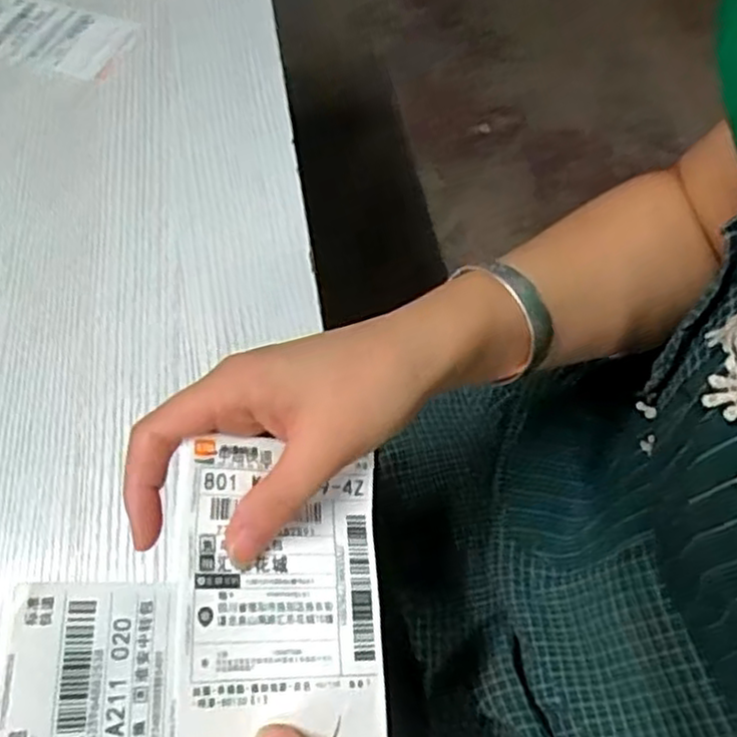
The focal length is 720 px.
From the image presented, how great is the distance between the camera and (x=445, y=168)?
1.39m

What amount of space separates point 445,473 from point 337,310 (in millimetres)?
1135

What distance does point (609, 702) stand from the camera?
37.1 centimetres

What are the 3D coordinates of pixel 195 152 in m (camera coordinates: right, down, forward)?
(-0.123, -0.153, 0.491)

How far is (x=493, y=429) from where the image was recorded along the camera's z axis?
45.8cm

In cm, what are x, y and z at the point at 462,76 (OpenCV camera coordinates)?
(20.1, -62.5, 151.3)

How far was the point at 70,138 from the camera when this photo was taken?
19.21 inches

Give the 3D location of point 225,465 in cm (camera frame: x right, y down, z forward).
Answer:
(-5.5, 3.7, 27.6)

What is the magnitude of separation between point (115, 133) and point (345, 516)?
0.35m

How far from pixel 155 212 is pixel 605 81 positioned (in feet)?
4.60

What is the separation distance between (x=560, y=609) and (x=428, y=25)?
1480 millimetres

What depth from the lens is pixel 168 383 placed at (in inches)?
15.93

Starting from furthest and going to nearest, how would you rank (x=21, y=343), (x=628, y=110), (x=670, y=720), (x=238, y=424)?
1. (x=628, y=110)
2. (x=21, y=343)
3. (x=670, y=720)
4. (x=238, y=424)

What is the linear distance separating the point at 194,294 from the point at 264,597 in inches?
8.58

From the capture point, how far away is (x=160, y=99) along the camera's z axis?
506 mm

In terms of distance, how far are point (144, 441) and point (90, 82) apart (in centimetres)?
37.6

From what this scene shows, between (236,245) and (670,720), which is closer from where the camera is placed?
(670,720)

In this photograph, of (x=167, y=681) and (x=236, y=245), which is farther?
(x=236, y=245)

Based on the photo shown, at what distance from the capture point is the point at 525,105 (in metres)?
1.55

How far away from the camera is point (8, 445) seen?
0.37 metres

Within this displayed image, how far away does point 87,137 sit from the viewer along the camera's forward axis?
1.607ft

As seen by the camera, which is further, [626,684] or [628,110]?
[628,110]

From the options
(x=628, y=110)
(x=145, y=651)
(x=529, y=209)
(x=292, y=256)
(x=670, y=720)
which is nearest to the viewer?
(x=145, y=651)
